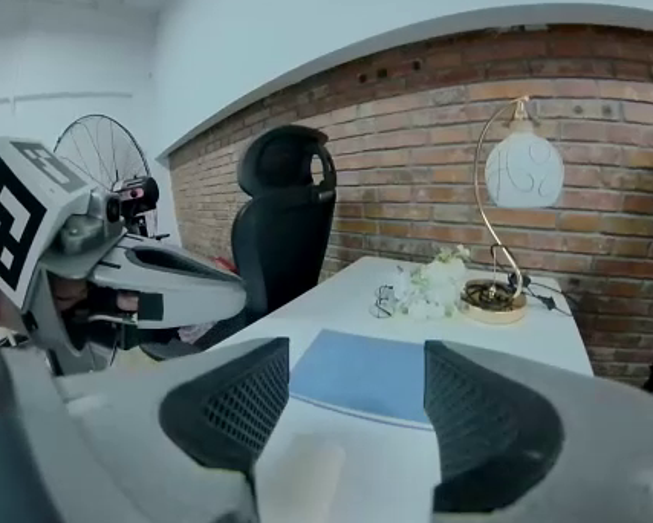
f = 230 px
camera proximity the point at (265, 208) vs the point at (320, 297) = point at (265, 208)
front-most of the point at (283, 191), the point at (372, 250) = point at (283, 191)
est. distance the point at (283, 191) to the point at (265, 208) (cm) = 6.2
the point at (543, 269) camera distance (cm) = 48.4
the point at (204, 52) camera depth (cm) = 97.1
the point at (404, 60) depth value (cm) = 52.8
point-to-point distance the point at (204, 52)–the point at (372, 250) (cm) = 145.8
